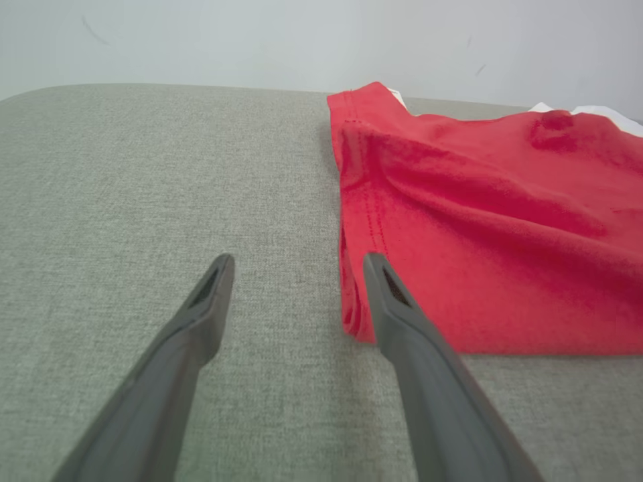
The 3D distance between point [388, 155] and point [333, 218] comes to 5 centimeters.
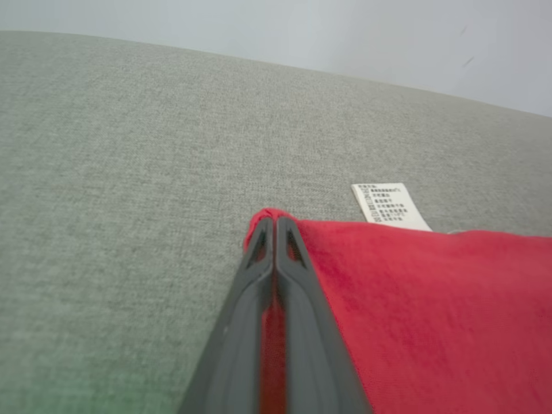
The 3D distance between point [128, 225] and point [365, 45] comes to 40 centimeters.
